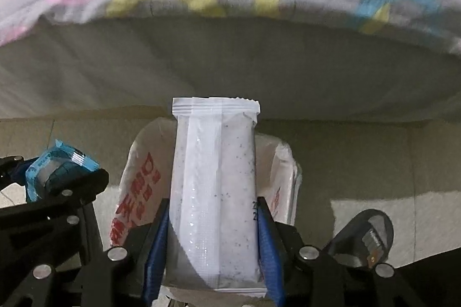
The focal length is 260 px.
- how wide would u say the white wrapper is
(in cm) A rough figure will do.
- 4cm
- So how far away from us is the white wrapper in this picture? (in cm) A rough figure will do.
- 10cm
